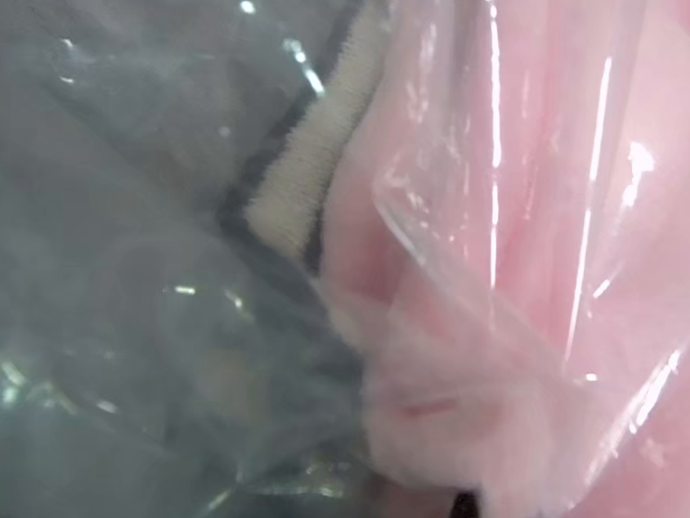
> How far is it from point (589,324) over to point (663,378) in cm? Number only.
1.7
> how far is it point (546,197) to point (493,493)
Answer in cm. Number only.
4.3
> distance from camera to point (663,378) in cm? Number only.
8.7
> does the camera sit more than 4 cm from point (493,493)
Yep
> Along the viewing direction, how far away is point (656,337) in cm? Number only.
8.7
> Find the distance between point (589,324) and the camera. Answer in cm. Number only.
8.5
